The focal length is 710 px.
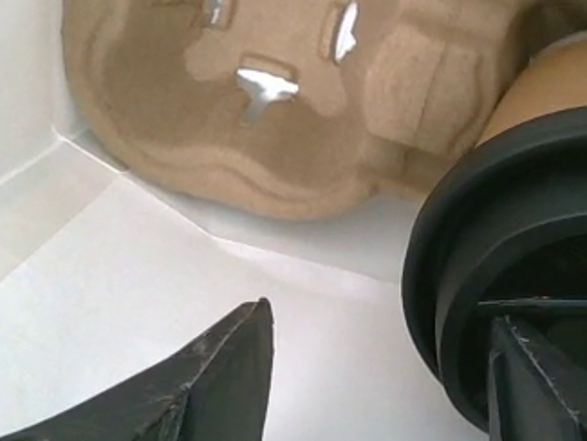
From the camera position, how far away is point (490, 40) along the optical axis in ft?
0.622

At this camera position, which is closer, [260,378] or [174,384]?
[174,384]

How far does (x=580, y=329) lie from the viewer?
0.126 meters

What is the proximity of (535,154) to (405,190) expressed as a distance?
0.293 ft

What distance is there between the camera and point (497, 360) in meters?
0.125

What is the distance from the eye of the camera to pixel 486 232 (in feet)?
0.409

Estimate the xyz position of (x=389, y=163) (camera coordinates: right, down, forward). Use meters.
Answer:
(0.029, -0.017, 0.213)

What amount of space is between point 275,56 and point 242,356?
129 mm

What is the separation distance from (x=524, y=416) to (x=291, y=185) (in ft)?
0.428

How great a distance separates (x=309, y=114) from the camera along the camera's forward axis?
0.221 metres

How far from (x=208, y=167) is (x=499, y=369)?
0.128 metres

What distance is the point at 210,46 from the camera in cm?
23.3

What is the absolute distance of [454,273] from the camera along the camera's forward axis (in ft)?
0.424

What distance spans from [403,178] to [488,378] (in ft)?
0.297

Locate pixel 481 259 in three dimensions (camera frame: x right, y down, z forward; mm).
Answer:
(33, 7, 122)

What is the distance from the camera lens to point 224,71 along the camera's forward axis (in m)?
0.234

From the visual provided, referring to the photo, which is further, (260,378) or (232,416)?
(260,378)

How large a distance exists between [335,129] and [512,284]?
101 millimetres

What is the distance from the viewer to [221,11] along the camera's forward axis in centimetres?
22.9

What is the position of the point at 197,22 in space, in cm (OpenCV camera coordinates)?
(-3.0, -6.3, 23.2)
